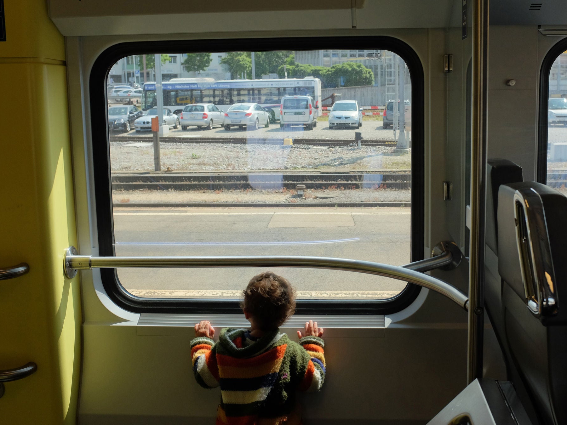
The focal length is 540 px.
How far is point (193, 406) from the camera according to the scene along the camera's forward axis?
2.43m

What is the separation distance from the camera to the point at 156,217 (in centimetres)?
252

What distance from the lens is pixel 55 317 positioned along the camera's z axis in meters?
2.24

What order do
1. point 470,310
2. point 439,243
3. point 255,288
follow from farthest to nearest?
point 439,243 → point 255,288 → point 470,310

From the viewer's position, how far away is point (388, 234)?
2433 millimetres

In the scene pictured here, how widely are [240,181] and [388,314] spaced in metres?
0.90

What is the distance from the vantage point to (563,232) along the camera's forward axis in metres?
1.25

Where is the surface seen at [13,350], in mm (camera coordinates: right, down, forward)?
(-1101, 562, 2242)

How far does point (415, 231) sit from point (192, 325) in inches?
42.6

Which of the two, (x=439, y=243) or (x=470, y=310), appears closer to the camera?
(x=470, y=310)

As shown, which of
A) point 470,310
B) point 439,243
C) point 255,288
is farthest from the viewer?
point 439,243

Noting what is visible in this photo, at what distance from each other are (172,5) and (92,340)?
1497mm

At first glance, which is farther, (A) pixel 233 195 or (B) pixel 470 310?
(A) pixel 233 195

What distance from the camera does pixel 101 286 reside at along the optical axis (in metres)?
2.55

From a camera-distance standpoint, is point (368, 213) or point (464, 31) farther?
point (368, 213)

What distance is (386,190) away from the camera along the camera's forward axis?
2.40 m

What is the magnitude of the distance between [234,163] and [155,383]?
105 cm

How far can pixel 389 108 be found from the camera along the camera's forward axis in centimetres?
232

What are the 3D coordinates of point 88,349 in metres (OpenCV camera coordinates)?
(-0.89, 0.62, 2.49)

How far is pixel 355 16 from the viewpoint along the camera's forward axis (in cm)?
208

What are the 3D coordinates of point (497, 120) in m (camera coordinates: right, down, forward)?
(0.87, -0.37, 2.20)

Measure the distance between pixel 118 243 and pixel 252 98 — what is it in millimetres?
920

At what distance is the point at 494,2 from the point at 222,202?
137 centimetres
